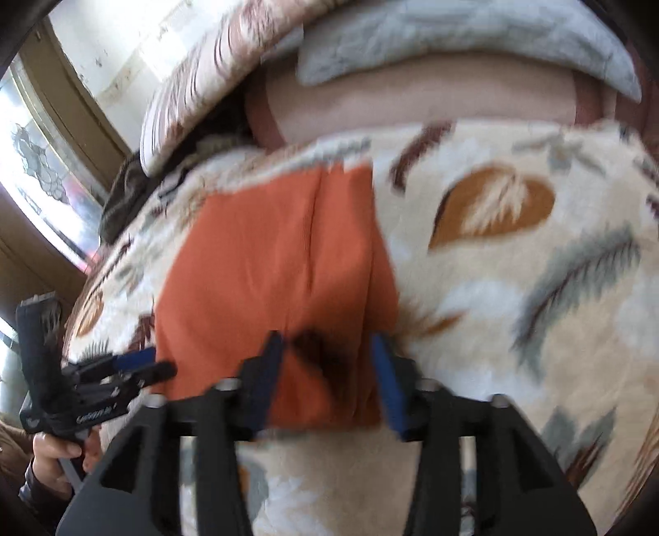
Which sits further from the lens, the spot at pixel (494, 282) or the spot at pixel (134, 278)?
The spot at pixel (134, 278).
distance from the spot at pixel (494, 282) to the spot at pixel (133, 213)?
83.8 centimetres.
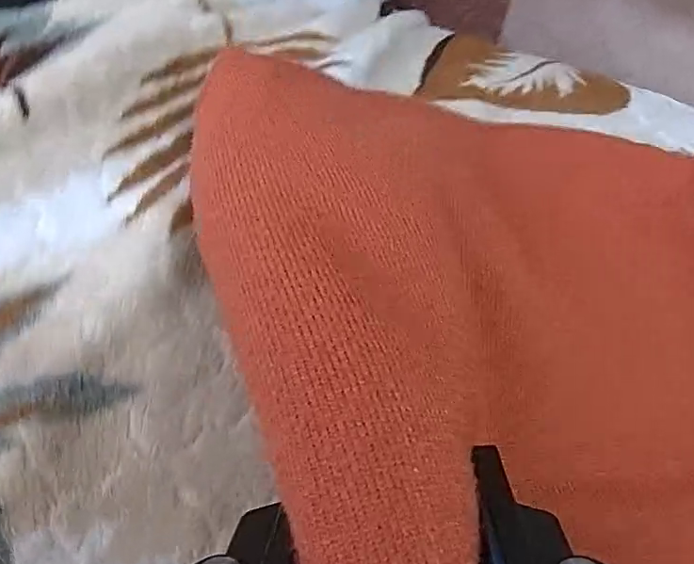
Which sits further from the lens, the spot at pixel (276, 34) or the spot at pixel (625, 333)?
The spot at pixel (276, 34).
distance from the spot at pixel (238, 116) to the spot at pixel (625, 333)?
12.9 centimetres.
